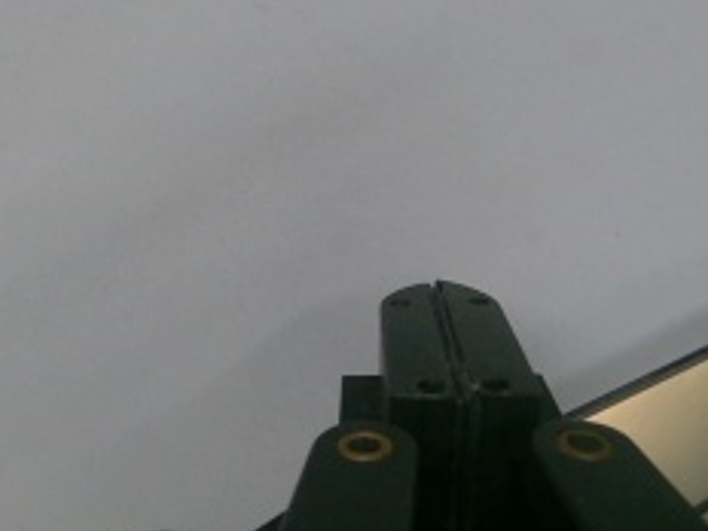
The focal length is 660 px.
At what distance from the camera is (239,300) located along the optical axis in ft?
0.421

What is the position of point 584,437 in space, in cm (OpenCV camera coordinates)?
(2.5, 1.9, 7.0)

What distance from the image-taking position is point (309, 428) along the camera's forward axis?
0.376ft

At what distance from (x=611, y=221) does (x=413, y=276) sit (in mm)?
40

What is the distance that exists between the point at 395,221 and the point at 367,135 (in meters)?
0.022

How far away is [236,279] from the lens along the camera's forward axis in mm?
131

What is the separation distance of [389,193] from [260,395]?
0.157 feet

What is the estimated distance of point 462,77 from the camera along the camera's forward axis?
0.148 metres

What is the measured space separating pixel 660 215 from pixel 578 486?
3.17 inches

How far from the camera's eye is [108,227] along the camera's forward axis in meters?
0.140

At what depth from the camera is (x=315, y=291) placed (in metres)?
0.127

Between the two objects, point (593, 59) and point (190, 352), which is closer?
point (190, 352)

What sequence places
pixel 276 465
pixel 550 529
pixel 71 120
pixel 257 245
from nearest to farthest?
1. pixel 550 529
2. pixel 276 465
3. pixel 257 245
4. pixel 71 120

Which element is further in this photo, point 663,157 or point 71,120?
point 71,120

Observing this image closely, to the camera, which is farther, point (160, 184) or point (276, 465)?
point (160, 184)

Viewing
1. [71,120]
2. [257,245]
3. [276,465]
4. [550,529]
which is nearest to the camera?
[550,529]

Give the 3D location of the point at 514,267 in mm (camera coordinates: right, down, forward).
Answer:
(30, 0, 125)

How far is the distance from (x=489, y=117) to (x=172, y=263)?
0.238 ft

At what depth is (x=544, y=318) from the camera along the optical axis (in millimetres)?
119

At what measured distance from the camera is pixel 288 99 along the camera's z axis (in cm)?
15.1

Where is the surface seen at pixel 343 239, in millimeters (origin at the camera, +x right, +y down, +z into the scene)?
(-2, -5, 132)

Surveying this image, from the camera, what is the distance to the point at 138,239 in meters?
0.138
